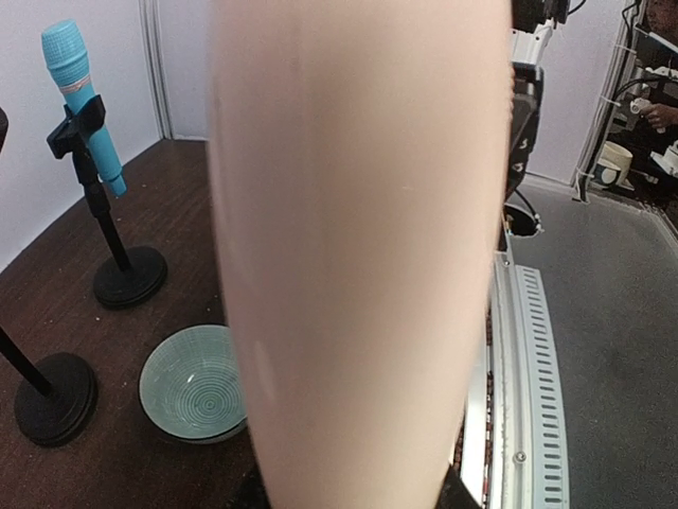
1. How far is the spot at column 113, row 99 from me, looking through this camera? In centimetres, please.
62.4 cm
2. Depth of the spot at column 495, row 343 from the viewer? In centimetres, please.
37.0 cm
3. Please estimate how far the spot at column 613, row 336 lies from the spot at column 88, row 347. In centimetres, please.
65.3 cm
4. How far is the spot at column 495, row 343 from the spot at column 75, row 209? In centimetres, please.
74.0 cm
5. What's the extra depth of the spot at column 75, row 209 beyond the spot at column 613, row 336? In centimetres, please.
17.4 cm
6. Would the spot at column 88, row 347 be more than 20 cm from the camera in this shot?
yes
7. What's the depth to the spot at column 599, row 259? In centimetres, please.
49.0 cm
